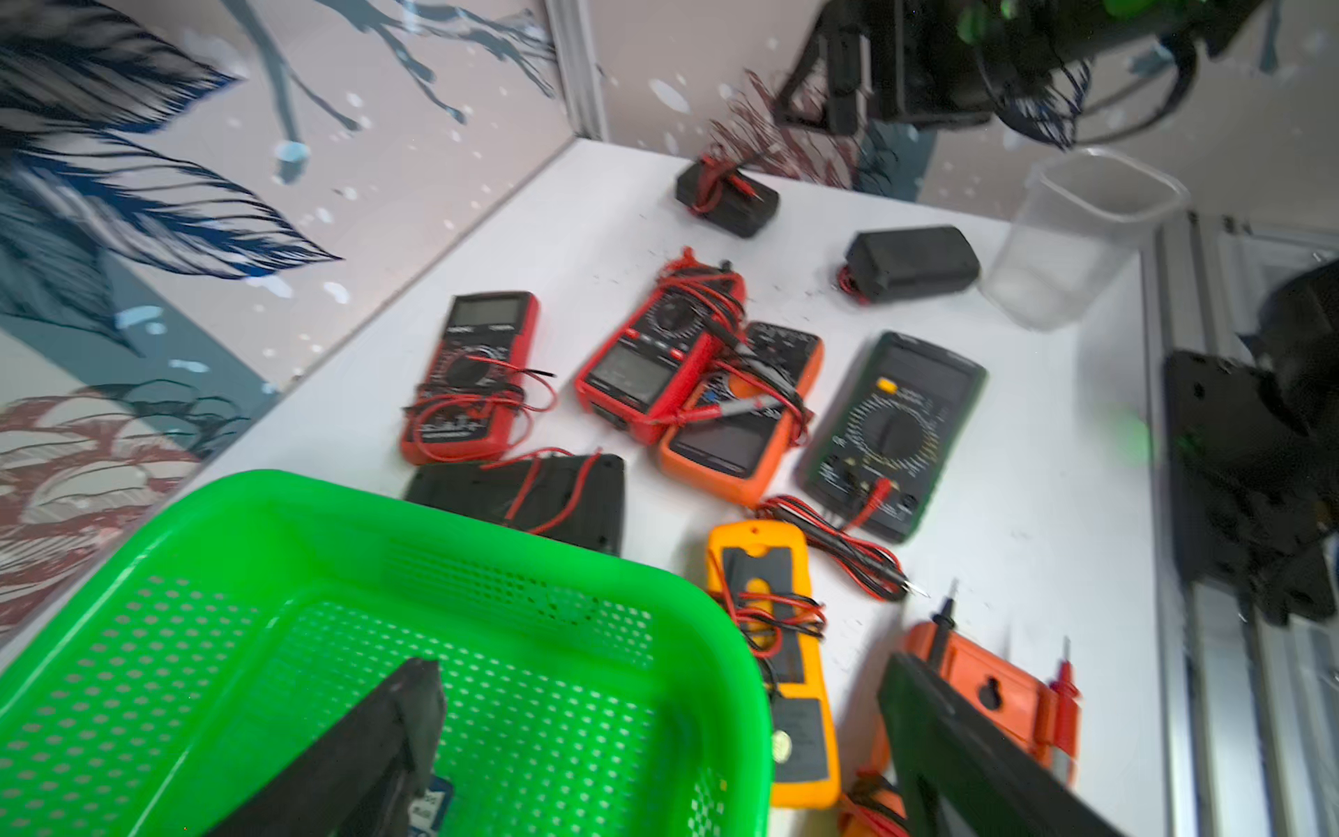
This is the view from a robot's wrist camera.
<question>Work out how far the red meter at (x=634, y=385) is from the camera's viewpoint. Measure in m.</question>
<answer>0.375</answer>
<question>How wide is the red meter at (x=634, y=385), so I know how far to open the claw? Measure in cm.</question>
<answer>8.0</answer>
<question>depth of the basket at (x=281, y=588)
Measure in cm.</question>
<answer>32.9</answer>
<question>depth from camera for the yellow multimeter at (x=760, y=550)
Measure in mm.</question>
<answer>293</answer>
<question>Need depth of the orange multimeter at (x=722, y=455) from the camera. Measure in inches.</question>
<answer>13.1</answer>
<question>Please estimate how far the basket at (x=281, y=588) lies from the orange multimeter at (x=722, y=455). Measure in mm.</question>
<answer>322</answer>
